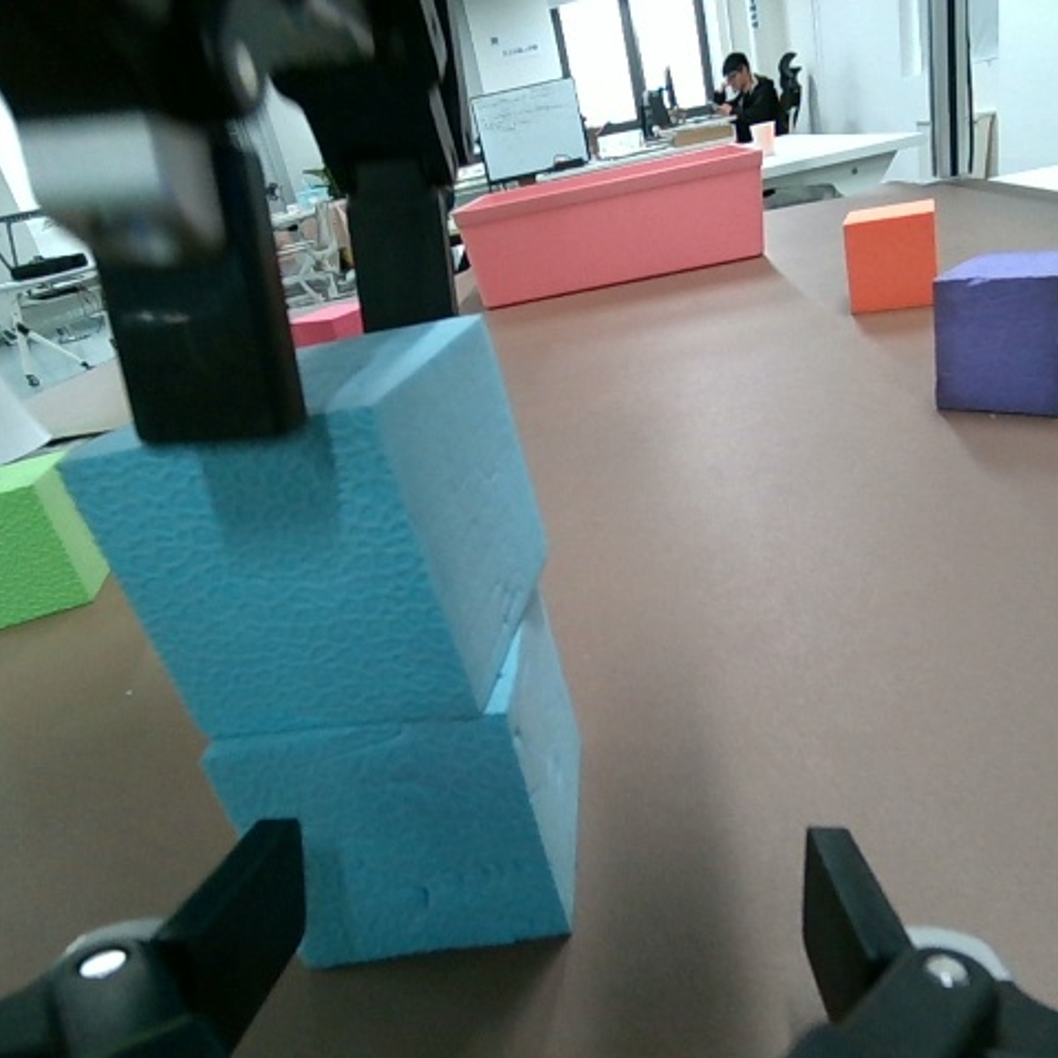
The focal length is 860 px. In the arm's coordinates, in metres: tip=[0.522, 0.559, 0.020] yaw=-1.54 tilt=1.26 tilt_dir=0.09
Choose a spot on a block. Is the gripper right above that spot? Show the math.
Block: pixel (1021, 318)
Where the gripper would land: (593, 945)
Error right in the image ≈ 0.195 m
Error up in the image ≈ 0.242 m
Image right, in the arm's axes = (cos(yaw), sin(yaw)) = (cos(-1.54), sin(-1.54)) = (0.031, -1.000)
Image up, in the arm's axes = (-sin(yaw), cos(yaw)) = (1.000, 0.031)
Move = error right * image right + error up * image up = 0.195 * (0.031, -1.000) + 0.242 * (1.000, 0.031) = (0.248, -0.187) m
Target = tip + move = (0.522, 0.559) + (0.248, -0.187) = (0.770, 0.372) m
Distance to move = sqrt(0.248^2 + (-0.187)^2) = 0.311 m
Lined up (within 0.02 m)? 0.311 >= 0.02, so no
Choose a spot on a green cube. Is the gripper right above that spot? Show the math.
Green cube: pixel (3, 552)
Where the gripper would land: (593, 945)
Error right in the image ≈ -0.261 m
Error up in the image ≈ 0.216 m
Image right, in the arm's axes = (cos(yaw), sin(yaw)) = (cos(-1.54), sin(-1.54)) = (0.031, -1.000)
Image up, in the arm's axes = (-sin(yaw), cos(yaw)) = (1.000, 0.031)
Move = error right * image right + error up * image up = -0.261 * (0.031, -1.000) + 0.216 * (1.000, 0.031) = (0.208, 0.268) m
Target = tip + move = (0.522, 0.559) + (0.208, 0.268) = (0.730, 0.827) m
Distance to move = sqrt(0.208^2 + 0.268^2) = 0.339 m
Lined up (within 0.02 m)? 0.339 >= 0.02, so no
